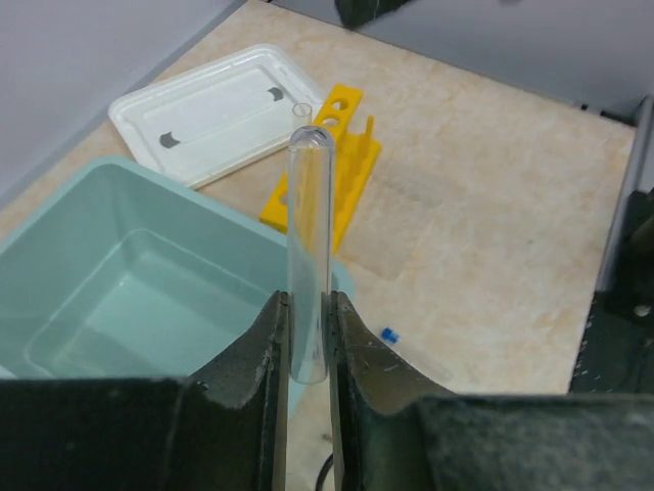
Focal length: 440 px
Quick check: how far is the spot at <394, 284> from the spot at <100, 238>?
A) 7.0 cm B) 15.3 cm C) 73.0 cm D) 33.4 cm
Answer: D)
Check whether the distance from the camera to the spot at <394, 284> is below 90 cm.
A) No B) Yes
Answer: B)
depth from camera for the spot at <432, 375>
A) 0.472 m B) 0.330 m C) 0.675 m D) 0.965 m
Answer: A)
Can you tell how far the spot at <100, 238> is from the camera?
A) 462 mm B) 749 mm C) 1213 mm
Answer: A)
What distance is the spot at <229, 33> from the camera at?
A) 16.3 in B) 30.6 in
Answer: B)
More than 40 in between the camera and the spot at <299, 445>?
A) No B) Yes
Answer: A)
